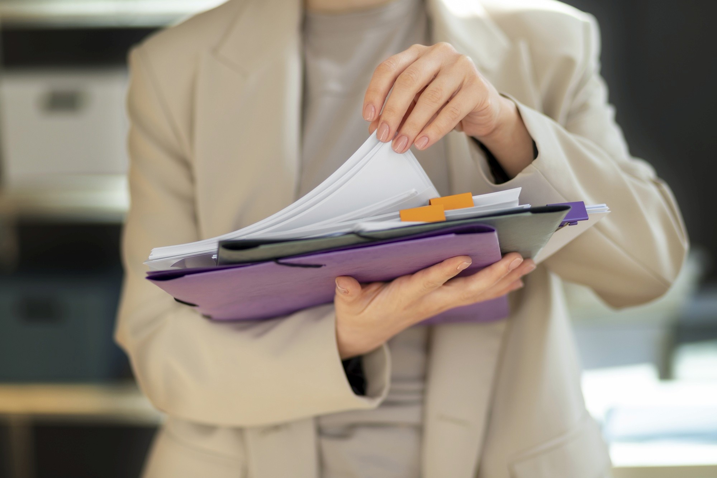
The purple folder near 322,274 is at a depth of 74 cm.
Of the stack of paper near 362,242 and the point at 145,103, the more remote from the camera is the point at 145,103.
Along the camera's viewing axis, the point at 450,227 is 66 cm out.
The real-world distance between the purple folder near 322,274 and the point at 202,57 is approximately 37 cm.
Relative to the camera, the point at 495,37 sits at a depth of 96 cm.
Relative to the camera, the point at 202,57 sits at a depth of 99 cm.
